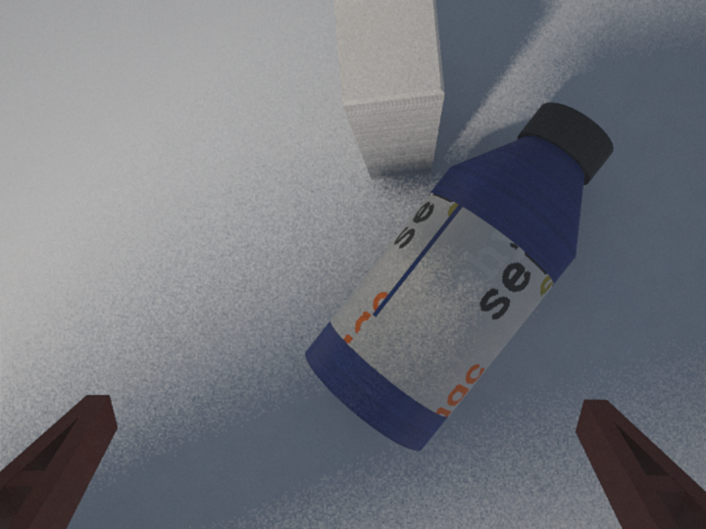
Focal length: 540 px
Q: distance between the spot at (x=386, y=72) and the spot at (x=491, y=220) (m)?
About 0.061 metres.

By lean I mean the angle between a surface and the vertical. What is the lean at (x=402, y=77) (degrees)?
About 90°.

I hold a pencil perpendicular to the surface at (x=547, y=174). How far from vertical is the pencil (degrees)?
About 30°.

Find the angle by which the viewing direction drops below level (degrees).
About 83°.

